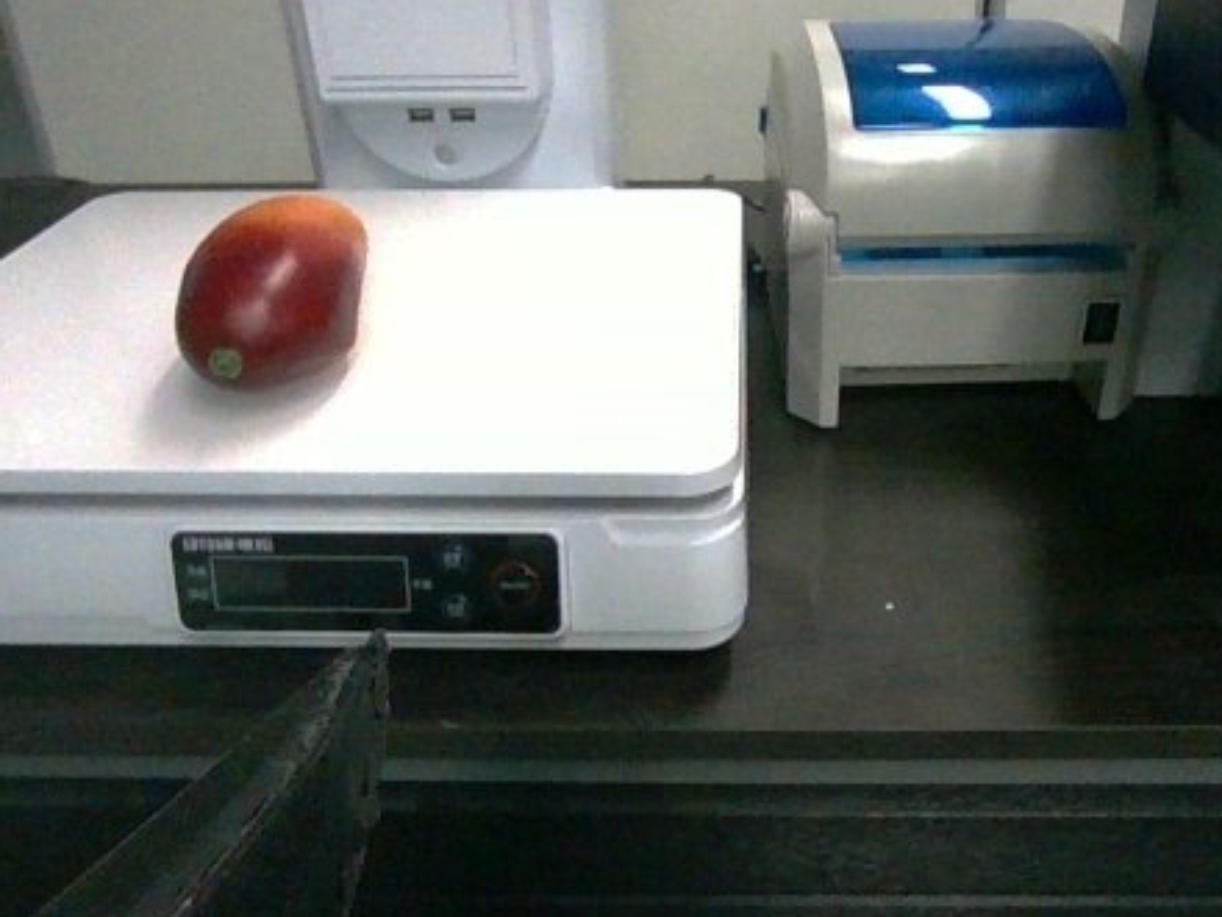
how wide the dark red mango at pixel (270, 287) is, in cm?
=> Roughly 6.2 centimeters.
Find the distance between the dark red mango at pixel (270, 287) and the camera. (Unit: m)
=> Roughly 0.383 meters.
